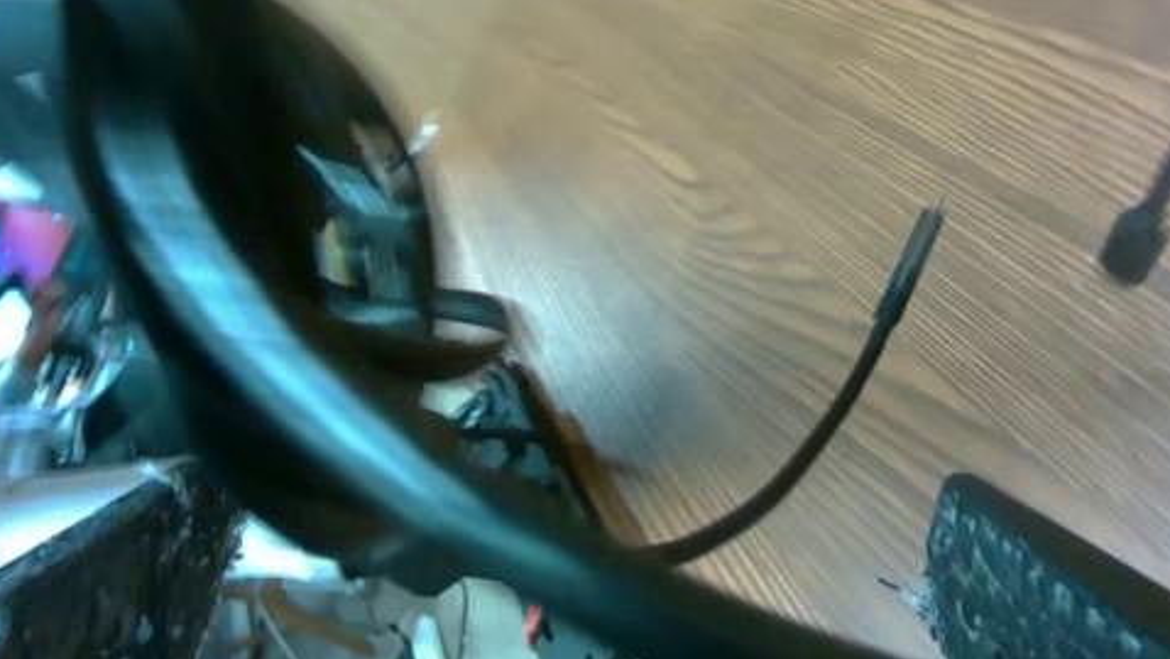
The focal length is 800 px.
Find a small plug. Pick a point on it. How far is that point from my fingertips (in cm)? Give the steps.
Where the fingertips would meet: pixel (591, 511), depth ≈ 9.5 cm
Small plug: pixel (1134, 243), depth ≈ 32.3 cm
Ahead = object depth - fingertip depth = 32.3 - 9.5 = 22.8 cm
Right of the fingertips ≈ 22.1 cm
Down from the fingertips ≈ -2.5 cm
Straight-line distance = sqrt(ahead^2 + right^2 + down^2) = sqrt(22.8^2 + 22.1^2 + (-2.5)^2) = 31.9 cm
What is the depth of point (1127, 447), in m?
0.299
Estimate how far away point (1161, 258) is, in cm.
31.3
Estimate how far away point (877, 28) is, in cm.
47.0
